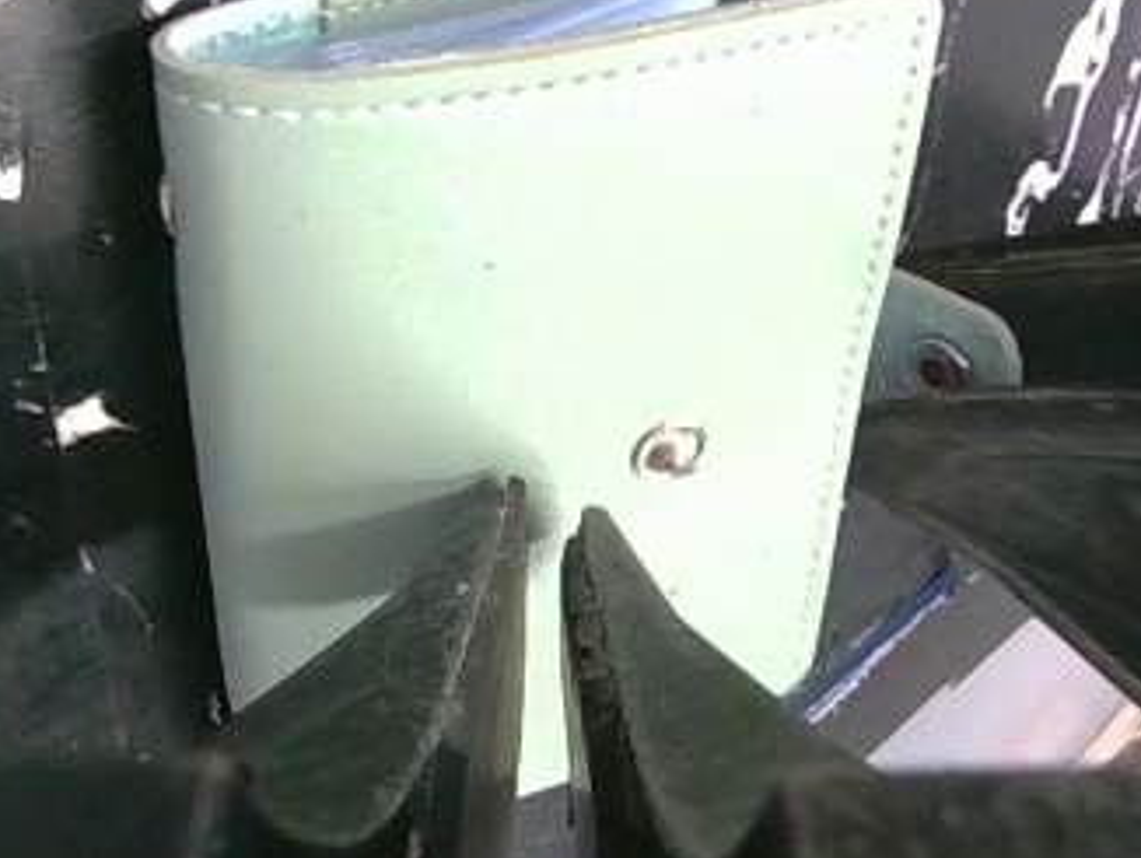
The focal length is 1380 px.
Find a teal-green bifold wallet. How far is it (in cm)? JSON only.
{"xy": [530, 211], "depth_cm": 12.7}
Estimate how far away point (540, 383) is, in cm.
14.0
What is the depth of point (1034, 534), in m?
0.177
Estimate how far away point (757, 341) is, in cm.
15.3
